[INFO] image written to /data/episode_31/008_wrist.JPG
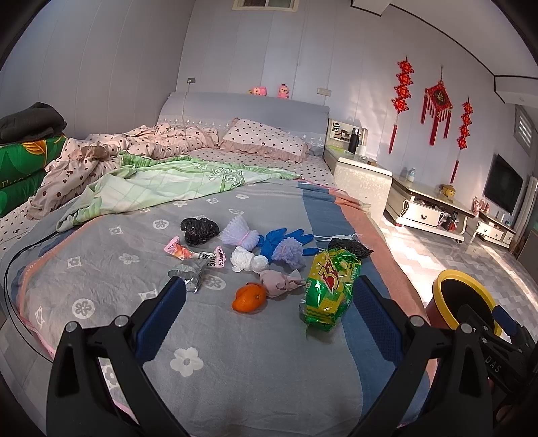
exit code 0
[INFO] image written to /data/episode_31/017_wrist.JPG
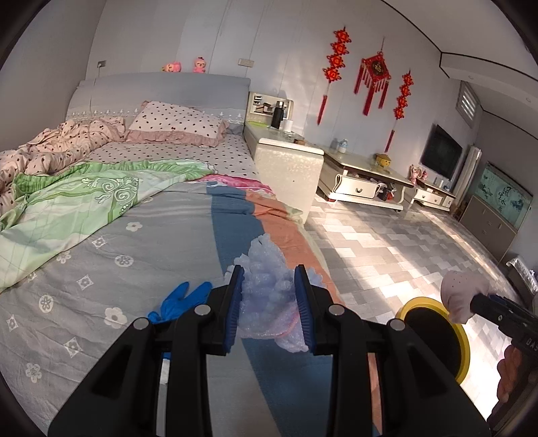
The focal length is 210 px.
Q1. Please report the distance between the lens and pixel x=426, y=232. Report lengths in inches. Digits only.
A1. 84.7

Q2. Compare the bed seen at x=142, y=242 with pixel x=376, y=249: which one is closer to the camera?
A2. bed seen at x=142, y=242

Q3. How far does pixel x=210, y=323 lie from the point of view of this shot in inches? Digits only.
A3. 2.9

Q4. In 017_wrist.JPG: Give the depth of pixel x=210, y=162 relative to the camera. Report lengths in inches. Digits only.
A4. 42.4

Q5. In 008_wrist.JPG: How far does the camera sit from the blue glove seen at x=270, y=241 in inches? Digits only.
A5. 18.6

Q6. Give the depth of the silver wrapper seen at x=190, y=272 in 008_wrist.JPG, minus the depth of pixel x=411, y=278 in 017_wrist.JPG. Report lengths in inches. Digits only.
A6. -39.3

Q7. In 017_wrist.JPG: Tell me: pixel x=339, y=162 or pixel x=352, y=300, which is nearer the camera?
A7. pixel x=352, y=300

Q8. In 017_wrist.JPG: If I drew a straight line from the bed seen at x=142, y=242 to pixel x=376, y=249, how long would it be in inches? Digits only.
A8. 65.3

